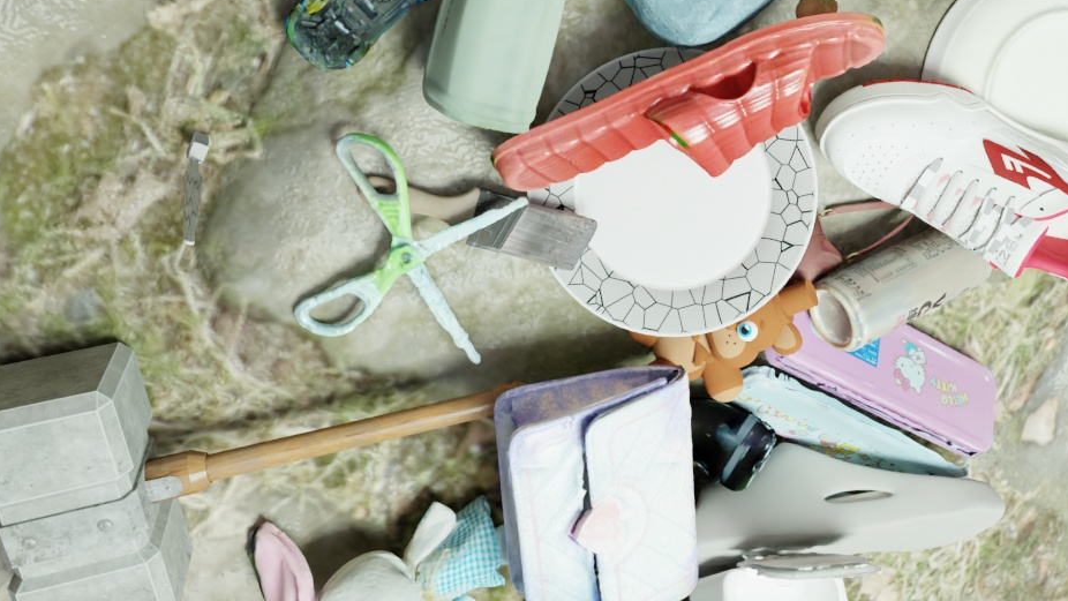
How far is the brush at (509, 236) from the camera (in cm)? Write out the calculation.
Edge pixels: (367, 177), (591, 240)
Real size parallel to the image plane: about 14.9 cm
Size in pixels = sqrt((591 - 367)^2 + (240 - 177)^2) = 233 px
Focal length: about 1060 px
Depth = focal length * real size / size in pixels = 1060 * 14.9 / 233 = 67.8 cm
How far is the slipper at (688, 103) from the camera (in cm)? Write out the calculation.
Edge pixels: (511, 187), (881, 24)
Real size parallel to the image plane: about 24.3 cm
Size in pixels = sqrt((881 - 511)^2 + (187 - 24)^2) = 404 px
Depth = focal length * real size / size in pixels = 1060 * 24.3 / 404 = 63.8 cm
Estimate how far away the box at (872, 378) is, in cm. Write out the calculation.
Edge pixels: (750, 317), (993, 434)
Real size parallel to the image plane: about 20.6 cm
Size in pixels = sqrt((993 - 750)^2 + (434 - 317)^2) = 270 px
Depth = focal length * real size / size in pixels = 1060 * 20.6 / 270 = 80.9 cm
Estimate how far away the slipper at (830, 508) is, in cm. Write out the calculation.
Edge pixels: (695, 529), (998, 494)
Real size parallel to the image plane: about 23.1 cm
Size in pixels = sqrt((998 - 695)^2 + (529 - 494)^2) = 305 px
Depth = focal length * real size / size in pixels = 1060 * 23.1 / 305 = 80.3 cm
